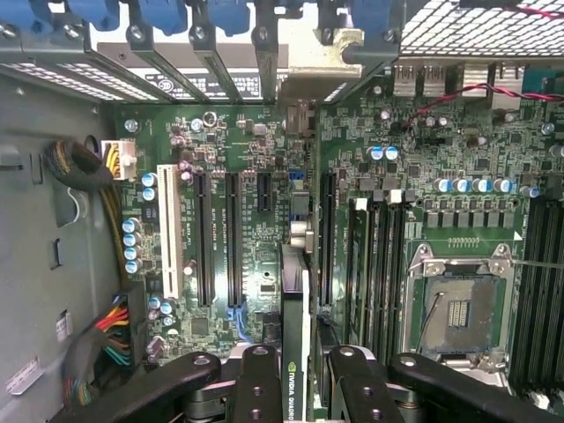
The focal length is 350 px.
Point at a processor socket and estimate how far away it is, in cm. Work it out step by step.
Location: (458, 307)
Opposite edges: (403, 294), (510, 303)
Size in pixels = √((510 − 403)² + (303 − 294)²) = 107 px
Physical size ≈ 7.8 cm
Distance = focal length × physical size / size in pixels = 350 × 7.8 / 107 = 25.5 cm
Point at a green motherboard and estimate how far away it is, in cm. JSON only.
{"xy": [237, 140], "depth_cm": 22.4}
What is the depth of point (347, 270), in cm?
23.8
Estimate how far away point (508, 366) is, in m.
0.250
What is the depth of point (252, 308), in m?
0.241
